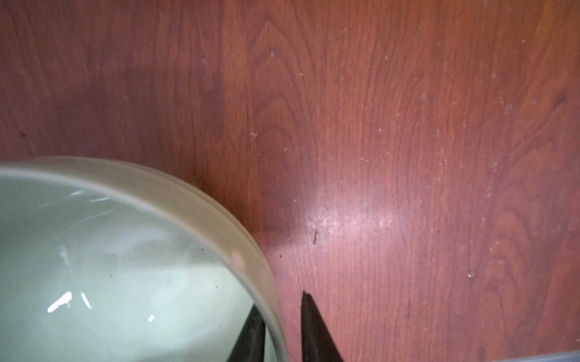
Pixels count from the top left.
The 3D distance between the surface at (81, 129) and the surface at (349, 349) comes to 0.231 m.
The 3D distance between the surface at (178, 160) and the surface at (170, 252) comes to 0.050 m.
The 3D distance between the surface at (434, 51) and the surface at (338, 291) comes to 0.157 m.
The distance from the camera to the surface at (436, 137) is 0.130 m.
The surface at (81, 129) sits 0.113 m from the camera.
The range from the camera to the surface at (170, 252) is 0.120 m.
